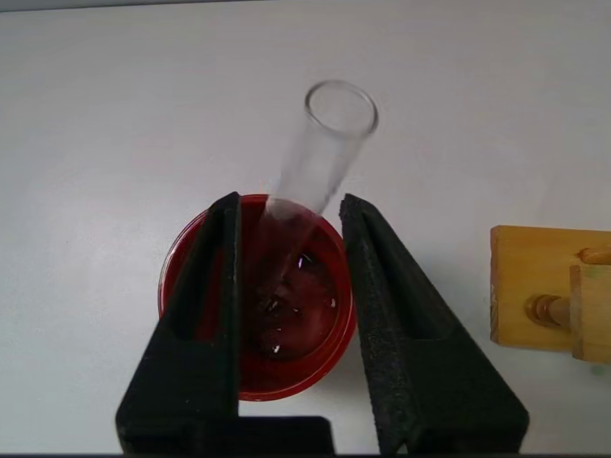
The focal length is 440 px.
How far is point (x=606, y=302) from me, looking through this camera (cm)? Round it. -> Its depth is about 17 centimetres.
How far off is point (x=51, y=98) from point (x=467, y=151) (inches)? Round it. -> Around 12 inches.
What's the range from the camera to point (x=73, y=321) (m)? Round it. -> About 0.27 metres.
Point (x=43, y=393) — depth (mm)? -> Close to 262 millimetres.
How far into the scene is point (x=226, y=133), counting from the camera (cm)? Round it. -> Close to 29 centimetres.
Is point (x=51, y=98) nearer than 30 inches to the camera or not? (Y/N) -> Y
